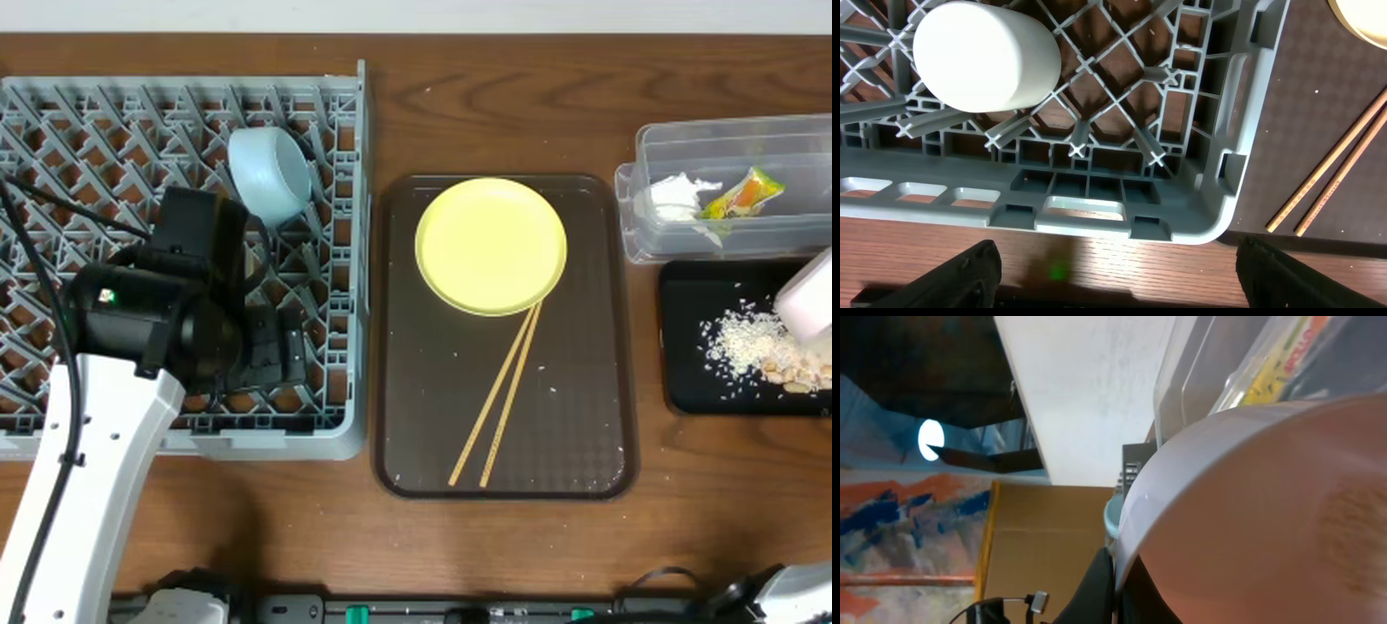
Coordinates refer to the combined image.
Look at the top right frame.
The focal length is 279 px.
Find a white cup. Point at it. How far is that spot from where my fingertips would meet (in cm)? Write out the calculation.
Where the fingertips would meet: pixel (1112, 253), depth ≈ 9.5 cm
White cup: pixel (985, 56), depth ≈ 14.4 cm
Forward = object depth − fingertip depth = 14.4 − 9.5 = 4.9 cm
Right of the fingertips ≈ -6.7 cm
Down from the fingertips ≈ -8.5 cm
Straight-line distance = √(forward² + right² + down²) = √(4.9² + (-6.7)² + (-8.5)²) = 11.9 cm
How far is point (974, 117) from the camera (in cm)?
25.2
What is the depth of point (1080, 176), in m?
0.265
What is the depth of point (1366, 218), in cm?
31.6
